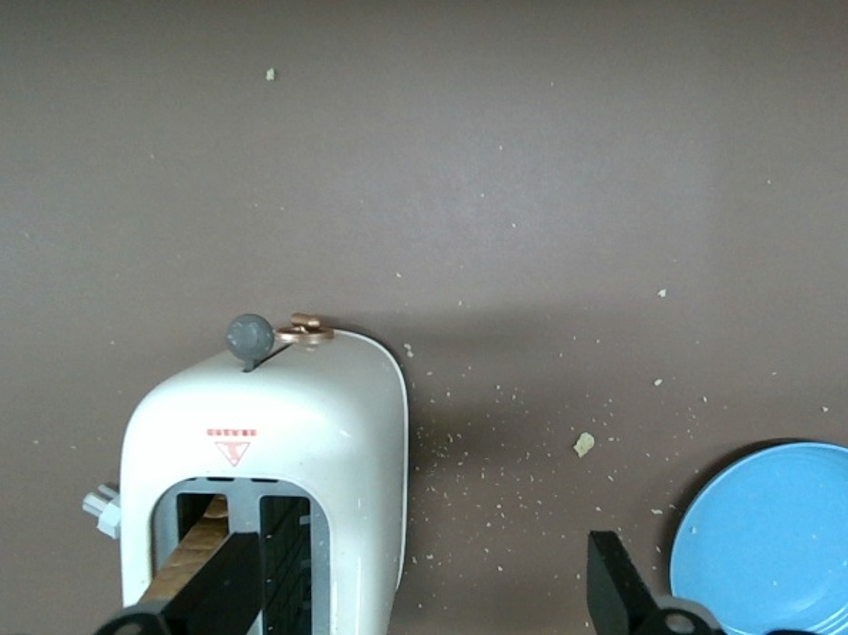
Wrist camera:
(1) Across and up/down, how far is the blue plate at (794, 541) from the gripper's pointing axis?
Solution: 28.1 cm to the right, then 13.1 cm down.
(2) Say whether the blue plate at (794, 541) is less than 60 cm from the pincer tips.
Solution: Yes.
